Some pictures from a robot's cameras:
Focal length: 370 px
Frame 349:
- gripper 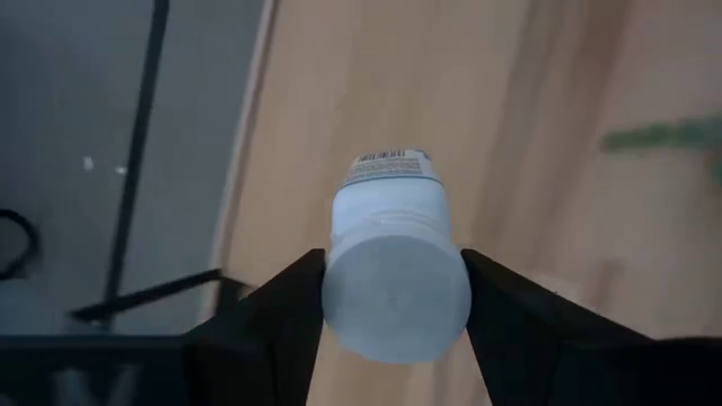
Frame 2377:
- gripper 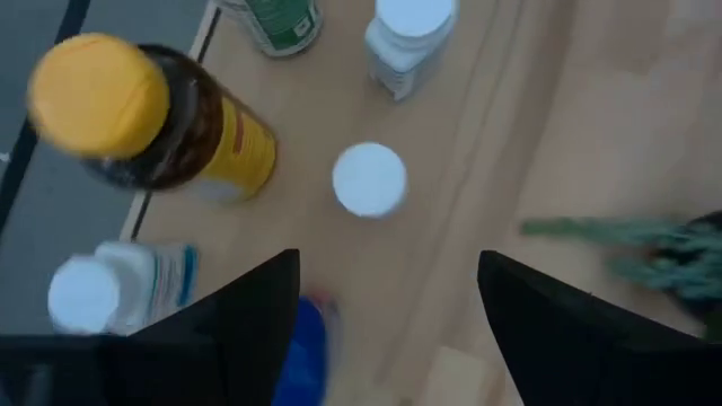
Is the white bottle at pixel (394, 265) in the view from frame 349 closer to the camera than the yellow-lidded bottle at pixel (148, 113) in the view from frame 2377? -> yes
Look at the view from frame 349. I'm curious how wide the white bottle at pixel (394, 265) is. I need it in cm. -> 3.3 cm
